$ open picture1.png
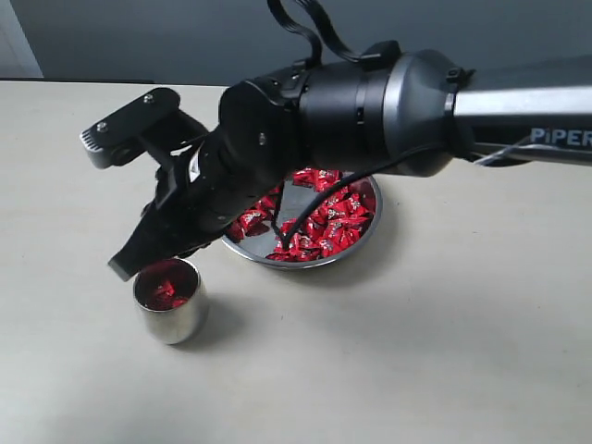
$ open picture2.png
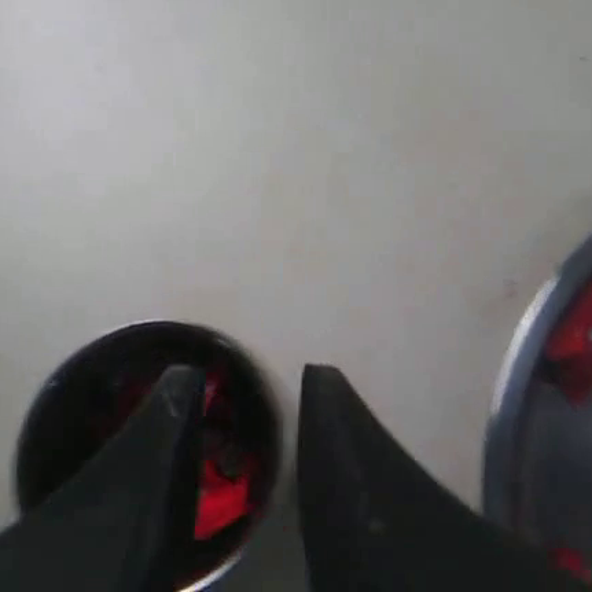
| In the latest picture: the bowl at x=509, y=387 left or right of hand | right |
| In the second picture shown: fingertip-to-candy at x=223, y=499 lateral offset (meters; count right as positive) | -0.009 |
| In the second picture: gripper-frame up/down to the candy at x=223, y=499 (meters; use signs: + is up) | -0.060 |
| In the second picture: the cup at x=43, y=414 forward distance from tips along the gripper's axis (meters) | 0.044 |
